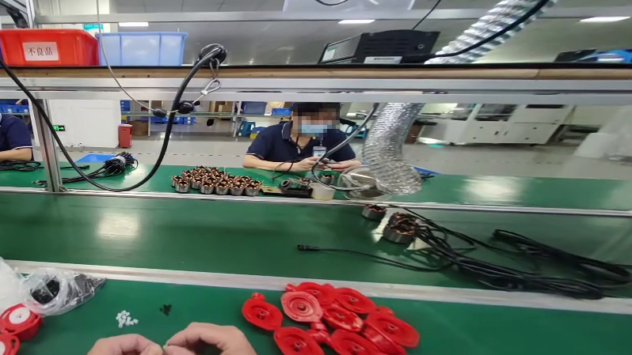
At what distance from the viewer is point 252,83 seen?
376 millimetres

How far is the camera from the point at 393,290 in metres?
0.721

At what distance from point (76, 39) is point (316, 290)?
694 mm

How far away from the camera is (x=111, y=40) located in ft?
0.869

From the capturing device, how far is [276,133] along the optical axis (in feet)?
4.926

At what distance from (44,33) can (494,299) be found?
1010 millimetres

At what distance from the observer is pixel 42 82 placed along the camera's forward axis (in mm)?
235

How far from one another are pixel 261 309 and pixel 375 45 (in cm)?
66.1

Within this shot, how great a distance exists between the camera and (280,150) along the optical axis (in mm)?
1532

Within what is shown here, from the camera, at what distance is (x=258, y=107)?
6.241 m

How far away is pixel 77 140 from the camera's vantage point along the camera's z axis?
287.1 centimetres

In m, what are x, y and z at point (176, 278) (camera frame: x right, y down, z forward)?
(-0.231, 0.273, 0.470)

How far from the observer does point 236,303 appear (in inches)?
18.98

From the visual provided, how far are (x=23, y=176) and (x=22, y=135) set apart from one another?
1.110 ft

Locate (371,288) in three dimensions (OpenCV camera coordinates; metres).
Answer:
(0.097, 0.304, 0.709)

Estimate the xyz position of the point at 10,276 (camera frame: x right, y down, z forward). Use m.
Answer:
(-0.473, 0.253, 0.265)
